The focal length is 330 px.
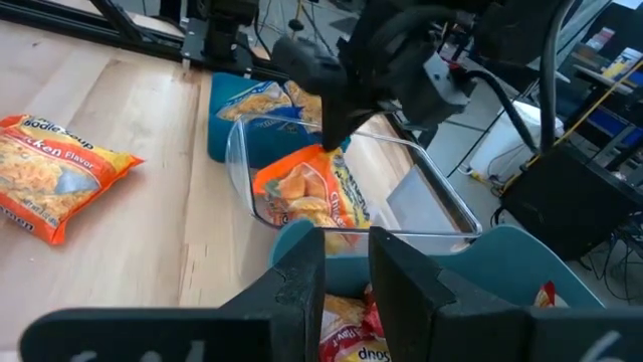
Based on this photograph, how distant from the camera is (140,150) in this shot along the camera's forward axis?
0.380m

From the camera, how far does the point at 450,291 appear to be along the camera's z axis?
0.064 metres

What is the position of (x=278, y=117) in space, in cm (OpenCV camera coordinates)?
(-4.9, -7.7, 38.2)

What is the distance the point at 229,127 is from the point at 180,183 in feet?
0.282

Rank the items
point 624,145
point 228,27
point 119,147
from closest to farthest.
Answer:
point 119,147 → point 228,27 → point 624,145

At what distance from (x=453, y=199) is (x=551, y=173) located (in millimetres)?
2030

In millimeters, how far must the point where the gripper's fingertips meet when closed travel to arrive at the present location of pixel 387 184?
407

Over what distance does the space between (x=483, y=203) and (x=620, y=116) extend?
0.957 meters

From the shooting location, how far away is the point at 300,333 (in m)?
0.062

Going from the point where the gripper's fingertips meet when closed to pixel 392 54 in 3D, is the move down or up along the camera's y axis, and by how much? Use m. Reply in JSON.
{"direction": "up", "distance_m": 0.120}

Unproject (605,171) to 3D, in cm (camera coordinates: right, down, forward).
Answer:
(167.9, -6.9, 189.6)

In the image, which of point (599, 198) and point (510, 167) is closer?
point (599, 198)

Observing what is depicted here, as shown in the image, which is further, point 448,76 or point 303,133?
point 303,133

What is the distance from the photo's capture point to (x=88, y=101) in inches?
16.31

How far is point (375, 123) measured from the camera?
0.655 m

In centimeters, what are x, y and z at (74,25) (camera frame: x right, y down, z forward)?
(-38.9, -25.0, 51.1)

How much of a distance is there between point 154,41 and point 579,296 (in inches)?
26.28

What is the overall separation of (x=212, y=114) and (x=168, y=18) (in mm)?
445

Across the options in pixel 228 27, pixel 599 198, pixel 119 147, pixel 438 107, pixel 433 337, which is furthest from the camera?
pixel 599 198

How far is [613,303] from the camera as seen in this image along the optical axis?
70.16 inches

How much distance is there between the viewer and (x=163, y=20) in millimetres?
666

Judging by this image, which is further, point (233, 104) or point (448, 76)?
point (233, 104)

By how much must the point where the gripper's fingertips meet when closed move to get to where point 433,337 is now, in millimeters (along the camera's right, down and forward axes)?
(11, 10, -48)

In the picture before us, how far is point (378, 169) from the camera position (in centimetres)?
52.9

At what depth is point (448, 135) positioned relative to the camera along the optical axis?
2.834 meters

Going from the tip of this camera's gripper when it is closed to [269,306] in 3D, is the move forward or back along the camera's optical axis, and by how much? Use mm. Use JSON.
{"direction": "back", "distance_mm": 51}
